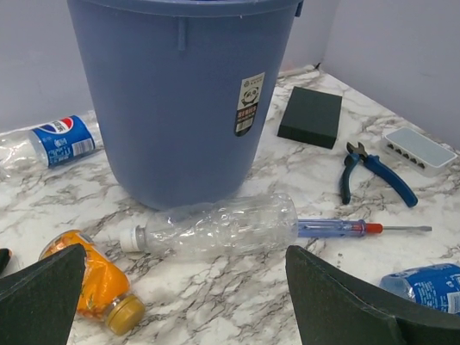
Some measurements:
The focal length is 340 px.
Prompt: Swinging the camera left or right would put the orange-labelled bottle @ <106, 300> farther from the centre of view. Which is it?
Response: right

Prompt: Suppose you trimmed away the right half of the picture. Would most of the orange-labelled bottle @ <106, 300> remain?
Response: yes

